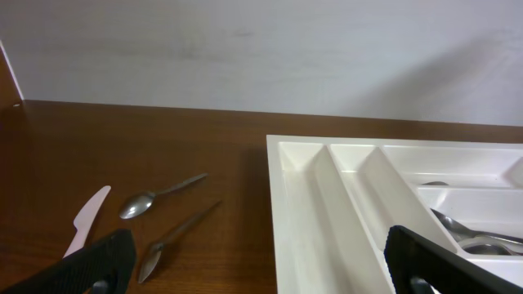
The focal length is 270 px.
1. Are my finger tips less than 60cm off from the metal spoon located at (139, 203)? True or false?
true
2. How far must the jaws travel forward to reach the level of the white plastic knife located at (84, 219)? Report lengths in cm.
17.4cm
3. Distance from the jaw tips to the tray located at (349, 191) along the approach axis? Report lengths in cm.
19.5cm
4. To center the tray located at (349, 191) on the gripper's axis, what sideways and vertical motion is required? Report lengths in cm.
right by 10.6cm; down by 11.7cm
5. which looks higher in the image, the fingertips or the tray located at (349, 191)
the tray located at (349, 191)
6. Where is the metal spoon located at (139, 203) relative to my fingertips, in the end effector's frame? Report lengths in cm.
left by 15.2cm; down by 13.4cm; forward by 19.1cm
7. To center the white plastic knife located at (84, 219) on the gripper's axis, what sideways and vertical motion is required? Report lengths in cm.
left by 21.3cm; down by 14.4cm
